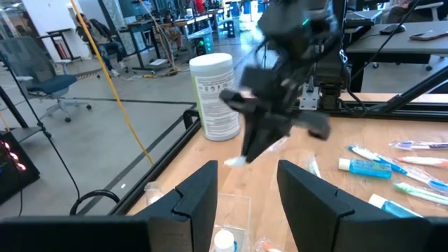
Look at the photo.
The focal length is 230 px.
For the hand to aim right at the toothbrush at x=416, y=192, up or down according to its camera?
down
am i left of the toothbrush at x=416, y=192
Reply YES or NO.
YES
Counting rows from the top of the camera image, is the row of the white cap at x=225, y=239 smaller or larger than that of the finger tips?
larger
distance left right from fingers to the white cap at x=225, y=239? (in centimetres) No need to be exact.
1 centimeter left
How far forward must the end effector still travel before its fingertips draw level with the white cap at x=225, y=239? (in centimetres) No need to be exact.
11 centimeters
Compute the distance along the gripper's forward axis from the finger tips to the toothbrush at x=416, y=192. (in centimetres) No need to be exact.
23 centimeters
